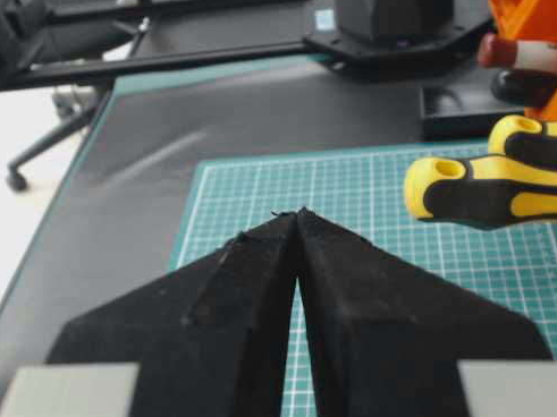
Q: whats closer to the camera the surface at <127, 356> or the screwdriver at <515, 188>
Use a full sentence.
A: Out of the surface at <127, 356> and the screwdriver at <515, 188>, closest to the camera is the surface at <127, 356>.
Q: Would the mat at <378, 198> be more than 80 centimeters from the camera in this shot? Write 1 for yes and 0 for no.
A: 0
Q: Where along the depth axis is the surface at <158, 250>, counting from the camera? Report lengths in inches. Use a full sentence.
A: Seen from the camera, the surface at <158, 250> lies at a depth of 22.0 inches.
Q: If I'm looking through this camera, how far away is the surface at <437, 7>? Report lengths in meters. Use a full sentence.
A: The surface at <437, 7> has a depth from the camera of 0.715 meters.
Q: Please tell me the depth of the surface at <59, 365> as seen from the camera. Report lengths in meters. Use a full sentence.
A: The surface at <59, 365> is at a depth of 0.072 meters.
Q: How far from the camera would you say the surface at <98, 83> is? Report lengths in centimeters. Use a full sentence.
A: The depth of the surface at <98, 83> is 81.3 centimeters.
